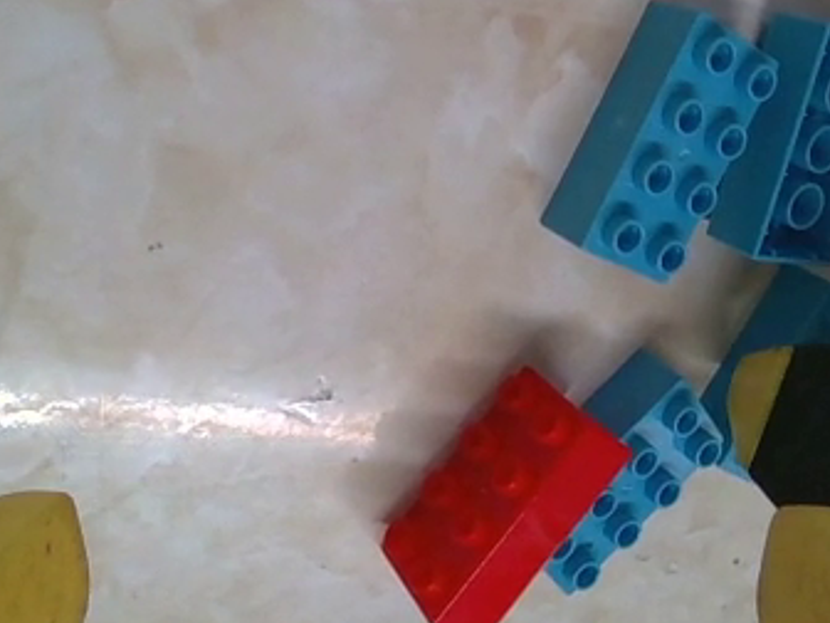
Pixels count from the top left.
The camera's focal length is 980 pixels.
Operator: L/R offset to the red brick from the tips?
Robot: Laterally, the red brick lies away from the gripper tips by 2.1 cm to the right.
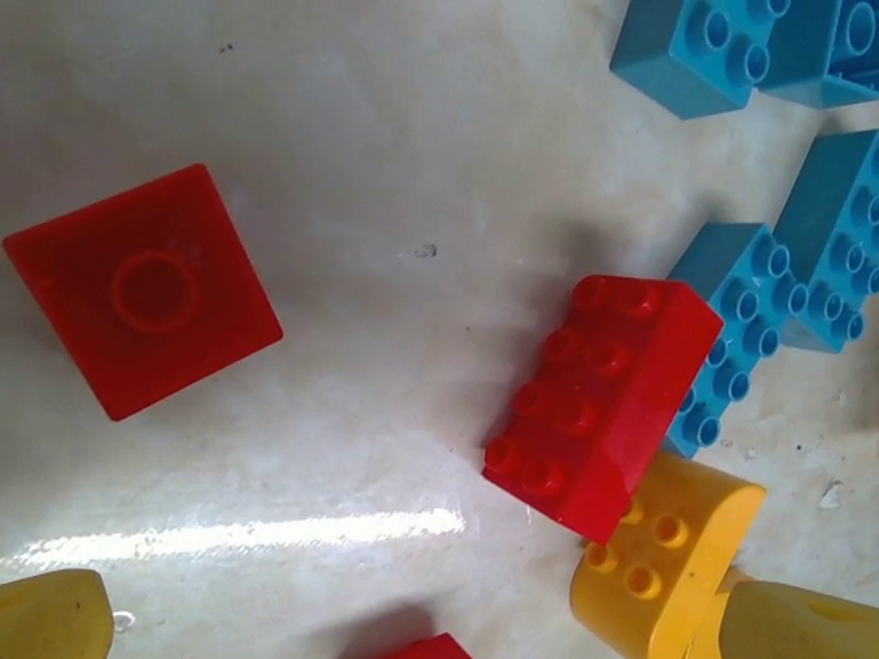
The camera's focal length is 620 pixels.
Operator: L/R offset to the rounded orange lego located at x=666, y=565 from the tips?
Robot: Laterally, the rounded orange lego located at x=666, y=565 lies away from the gripper tips by 6.9 cm to the right.
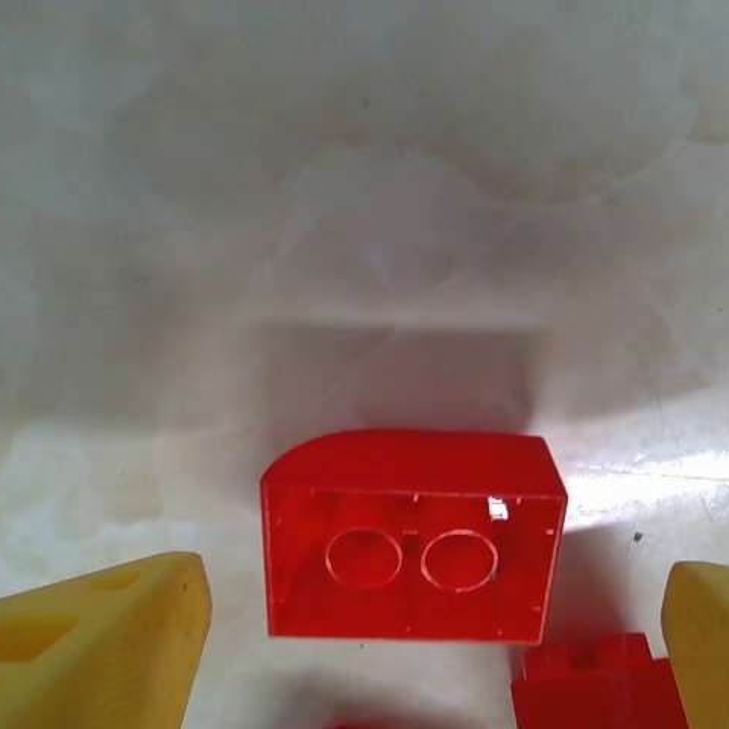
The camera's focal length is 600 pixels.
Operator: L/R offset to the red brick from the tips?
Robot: Laterally, the red brick lies away from the gripper tips by 0.5 cm to the left.
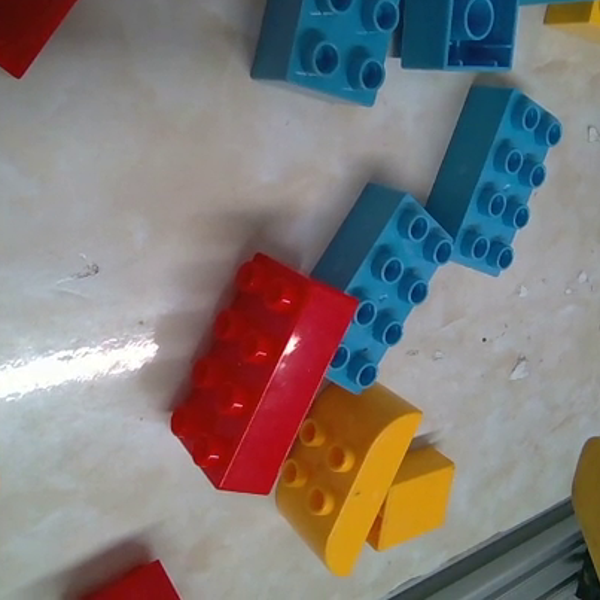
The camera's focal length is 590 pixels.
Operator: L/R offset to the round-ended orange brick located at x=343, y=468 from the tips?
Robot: Laterally, the round-ended orange brick located at x=343, y=468 lies away from the gripper tips by 1.9 cm to the right.
